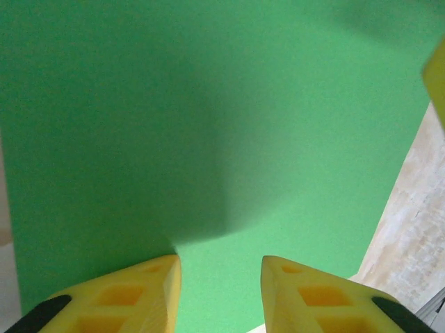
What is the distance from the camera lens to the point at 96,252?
0.075 meters

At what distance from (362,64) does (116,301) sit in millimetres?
121

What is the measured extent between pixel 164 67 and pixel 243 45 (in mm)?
24

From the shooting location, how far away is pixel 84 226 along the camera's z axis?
0.070 meters

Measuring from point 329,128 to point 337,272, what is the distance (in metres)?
0.110

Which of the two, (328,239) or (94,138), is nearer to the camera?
(94,138)

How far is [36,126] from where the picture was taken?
5.6cm

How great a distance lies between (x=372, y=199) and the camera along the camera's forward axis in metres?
0.163

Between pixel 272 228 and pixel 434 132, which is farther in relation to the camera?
pixel 434 132

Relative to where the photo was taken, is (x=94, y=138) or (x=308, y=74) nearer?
(x=94, y=138)

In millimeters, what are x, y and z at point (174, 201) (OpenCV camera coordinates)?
(-13, 10, 83)

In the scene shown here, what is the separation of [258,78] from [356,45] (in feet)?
0.158

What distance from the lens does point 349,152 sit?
0.128m

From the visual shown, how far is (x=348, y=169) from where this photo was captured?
0.437 ft

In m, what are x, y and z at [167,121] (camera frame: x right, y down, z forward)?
(-0.013, -0.013, 0.072)

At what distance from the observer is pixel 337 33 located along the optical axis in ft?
0.309

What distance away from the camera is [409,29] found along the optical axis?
118 millimetres
